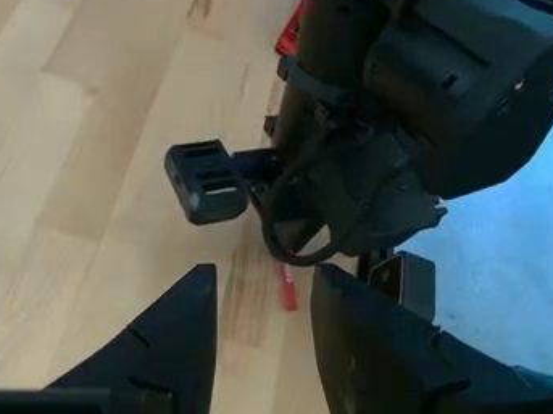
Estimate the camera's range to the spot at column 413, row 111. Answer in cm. around 23 cm
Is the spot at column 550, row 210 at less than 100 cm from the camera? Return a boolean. false
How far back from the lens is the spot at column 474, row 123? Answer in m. around 0.21 m
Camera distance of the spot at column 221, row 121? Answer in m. around 0.44 m
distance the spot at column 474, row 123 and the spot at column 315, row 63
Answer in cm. around 9 cm
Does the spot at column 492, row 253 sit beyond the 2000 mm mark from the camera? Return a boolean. false
